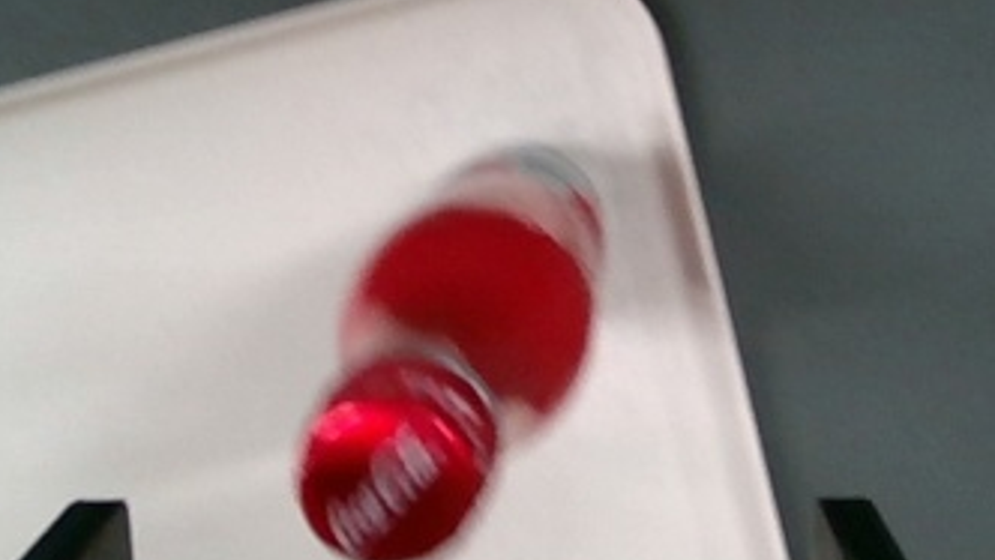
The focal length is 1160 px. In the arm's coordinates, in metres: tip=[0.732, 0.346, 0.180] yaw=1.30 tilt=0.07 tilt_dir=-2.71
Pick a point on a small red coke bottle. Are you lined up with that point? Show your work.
Small red coke bottle: pixel (376, 477)
Spot straight below the gripper: (490, 414)
Offset right in the image ≈ -0.019 m
Offset up in the image ≈ -0.007 m
Image right, in the arm's axes = (cos(yaw), sin(yaw)) = (cos(1.30), sin(1.30)) = (0.267, 0.964)
Image up, in the arm's axes = (-sin(yaw), cos(yaw)) = (-0.964, 0.267)
Move = offset right × image right + offset up × image up = -0.019 × (0.267, 0.964) + (-0.007) × (-0.964, 0.267) = (0.002, -0.020) m
Goal = tip + move = (0.732, 0.346) + (0.002, -0.020) = (0.734, 0.326) m
Distance to move = √(0.002² + (-0.020)²) = 0.02010 m
Lined up (within 0.02 m)? 0.02010 ≥ 0.02, so no
